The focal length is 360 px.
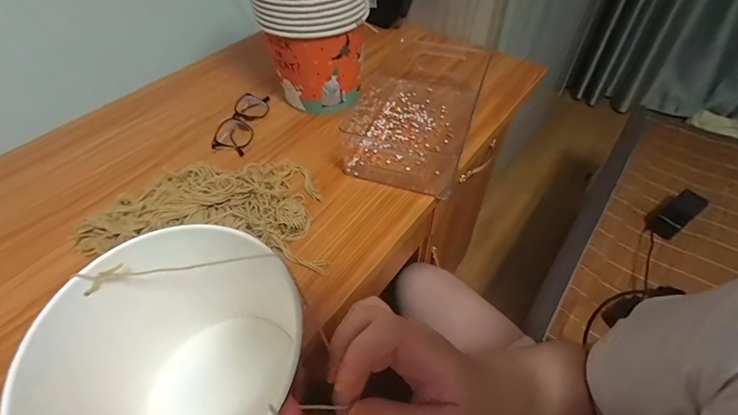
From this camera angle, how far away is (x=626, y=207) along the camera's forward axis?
33.91 inches

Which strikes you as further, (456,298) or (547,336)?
(547,336)

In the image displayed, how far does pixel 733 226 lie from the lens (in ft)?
2.61

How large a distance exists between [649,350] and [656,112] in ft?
5.52

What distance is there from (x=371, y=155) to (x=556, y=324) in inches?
19.46

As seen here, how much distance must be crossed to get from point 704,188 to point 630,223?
19.6 cm

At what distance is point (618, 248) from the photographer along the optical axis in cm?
78.6

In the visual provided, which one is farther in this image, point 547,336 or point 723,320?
point 547,336

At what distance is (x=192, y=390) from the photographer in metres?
0.31

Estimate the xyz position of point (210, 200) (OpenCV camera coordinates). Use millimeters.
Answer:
(-173, -7, 394)

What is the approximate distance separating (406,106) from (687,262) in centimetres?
72.7

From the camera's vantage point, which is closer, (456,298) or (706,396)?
(706,396)

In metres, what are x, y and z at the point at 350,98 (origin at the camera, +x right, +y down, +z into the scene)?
(-0.029, -0.175, 0.577)

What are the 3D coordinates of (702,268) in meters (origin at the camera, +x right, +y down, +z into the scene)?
(0.719, 0.132, 0.778)

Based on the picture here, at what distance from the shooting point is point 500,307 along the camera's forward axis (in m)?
1.53

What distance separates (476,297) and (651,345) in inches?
12.69

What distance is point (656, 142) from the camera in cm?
96.7

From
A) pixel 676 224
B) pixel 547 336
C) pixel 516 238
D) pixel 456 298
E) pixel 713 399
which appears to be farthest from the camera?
pixel 516 238

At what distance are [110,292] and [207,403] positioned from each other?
0.13 metres

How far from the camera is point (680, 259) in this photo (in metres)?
0.79

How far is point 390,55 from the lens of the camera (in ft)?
2.06

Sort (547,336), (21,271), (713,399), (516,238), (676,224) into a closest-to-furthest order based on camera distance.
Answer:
(713,399) < (21,271) < (547,336) < (676,224) < (516,238)

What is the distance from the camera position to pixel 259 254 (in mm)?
254
